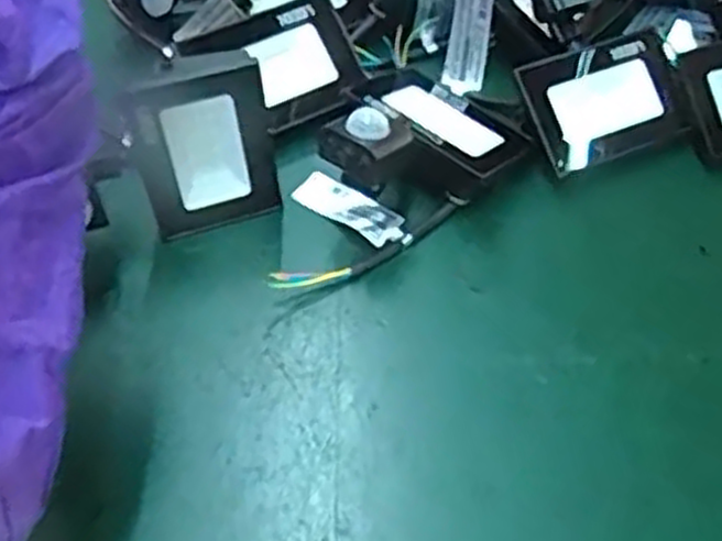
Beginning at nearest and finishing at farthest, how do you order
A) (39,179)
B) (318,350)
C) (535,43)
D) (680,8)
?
(39,179), (318,350), (535,43), (680,8)

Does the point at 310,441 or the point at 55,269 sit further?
the point at 310,441

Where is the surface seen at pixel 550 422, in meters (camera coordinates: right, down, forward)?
(0.104, 0.083, 0.448)

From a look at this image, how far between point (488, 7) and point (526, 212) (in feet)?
0.473

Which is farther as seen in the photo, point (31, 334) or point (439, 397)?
point (439, 397)

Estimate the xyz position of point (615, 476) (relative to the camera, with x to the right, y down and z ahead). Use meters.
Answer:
(0.134, 0.109, 0.429)

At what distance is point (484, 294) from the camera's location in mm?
490

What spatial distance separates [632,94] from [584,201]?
3.35 inches

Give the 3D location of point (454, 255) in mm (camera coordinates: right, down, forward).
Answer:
(56, -9, 502)

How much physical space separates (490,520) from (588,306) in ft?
0.471

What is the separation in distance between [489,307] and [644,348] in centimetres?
9.2

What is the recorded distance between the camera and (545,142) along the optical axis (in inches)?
21.01

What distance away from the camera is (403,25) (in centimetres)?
58.7

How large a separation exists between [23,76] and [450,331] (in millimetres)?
270

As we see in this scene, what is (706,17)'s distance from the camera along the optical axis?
0.584m

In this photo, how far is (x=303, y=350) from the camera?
0.470 metres

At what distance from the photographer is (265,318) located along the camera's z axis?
485 mm

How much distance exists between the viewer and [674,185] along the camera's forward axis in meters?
0.534

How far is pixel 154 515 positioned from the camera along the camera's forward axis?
42.7 centimetres

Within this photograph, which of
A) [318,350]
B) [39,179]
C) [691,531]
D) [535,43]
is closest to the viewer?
[39,179]

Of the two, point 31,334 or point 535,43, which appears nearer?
point 31,334

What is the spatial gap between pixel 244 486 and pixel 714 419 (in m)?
0.259

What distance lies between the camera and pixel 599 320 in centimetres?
48.0
